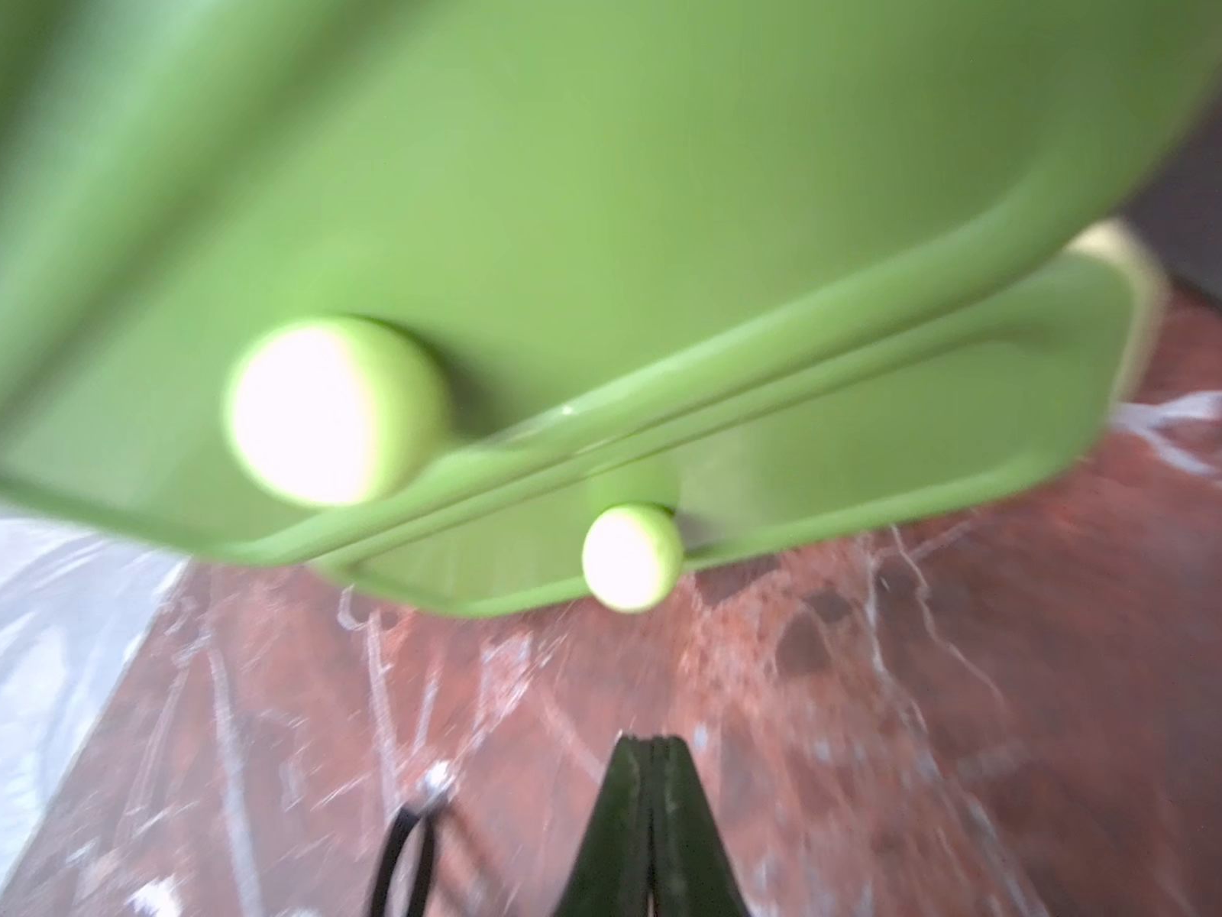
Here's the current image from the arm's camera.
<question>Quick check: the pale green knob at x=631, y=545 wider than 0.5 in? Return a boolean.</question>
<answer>true</answer>
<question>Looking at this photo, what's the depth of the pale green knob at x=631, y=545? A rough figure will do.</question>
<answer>5 in</answer>
